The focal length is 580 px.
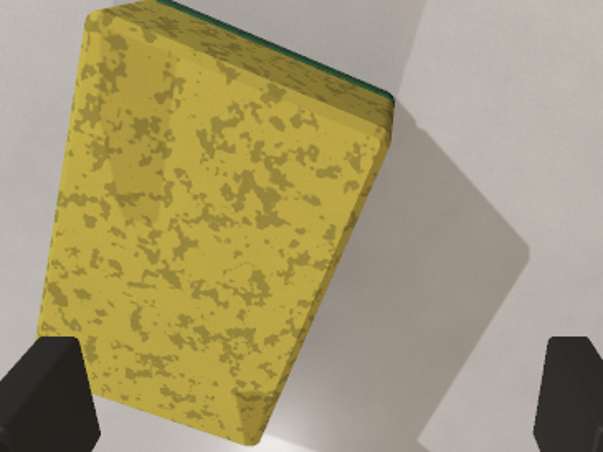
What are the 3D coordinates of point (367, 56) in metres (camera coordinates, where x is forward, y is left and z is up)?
(0.141, -0.016, 0.041)

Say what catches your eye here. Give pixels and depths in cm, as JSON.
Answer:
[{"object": "sponge", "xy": [202, 211], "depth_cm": 12.8}]

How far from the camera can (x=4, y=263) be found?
0.611 feet

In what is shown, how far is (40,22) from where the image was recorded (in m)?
0.152

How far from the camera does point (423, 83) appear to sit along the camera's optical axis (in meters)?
0.141

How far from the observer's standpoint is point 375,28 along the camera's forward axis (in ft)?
0.453

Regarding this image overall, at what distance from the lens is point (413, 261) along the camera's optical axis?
0.533 feet

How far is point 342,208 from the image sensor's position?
122 millimetres

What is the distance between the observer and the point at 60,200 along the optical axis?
0.133 meters

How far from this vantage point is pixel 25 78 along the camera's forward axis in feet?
0.522

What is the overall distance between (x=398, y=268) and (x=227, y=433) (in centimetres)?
6.5

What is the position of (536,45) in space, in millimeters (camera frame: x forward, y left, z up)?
(133, -55, 42)
